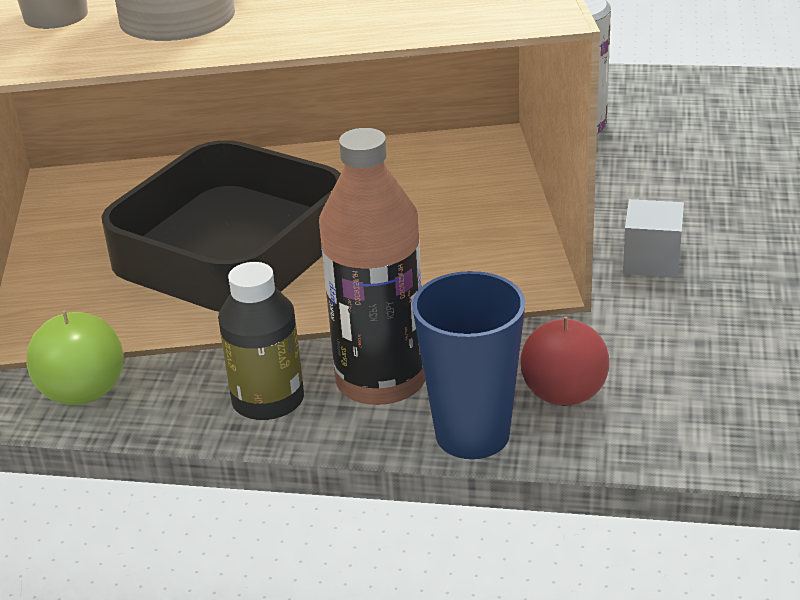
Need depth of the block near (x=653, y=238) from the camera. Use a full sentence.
The distance between the lens and the block near (x=653, y=238) is 107 cm.
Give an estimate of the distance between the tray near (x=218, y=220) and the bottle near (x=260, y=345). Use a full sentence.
From the tray near (x=218, y=220) to the bottle near (x=260, y=345) it is 27 cm.
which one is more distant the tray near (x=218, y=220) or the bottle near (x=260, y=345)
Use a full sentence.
Seen from the camera, of the tray near (x=218, y=220) and the bottle near (x=260, y=345) the further one is the tray.
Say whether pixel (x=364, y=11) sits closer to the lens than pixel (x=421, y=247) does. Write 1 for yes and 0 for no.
1
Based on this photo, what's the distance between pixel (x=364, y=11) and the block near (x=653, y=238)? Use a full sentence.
Pixel (x=364, y=11) and the block near (x=653, y=238) sit about 29 cm from each other.
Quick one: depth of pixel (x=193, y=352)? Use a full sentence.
The camera sees pixel (x=193, y=352) at a depth of 104 cm.
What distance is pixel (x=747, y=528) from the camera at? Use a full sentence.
The estimated depth of pixel (x=747, y=528) from the camera is 189 cm.
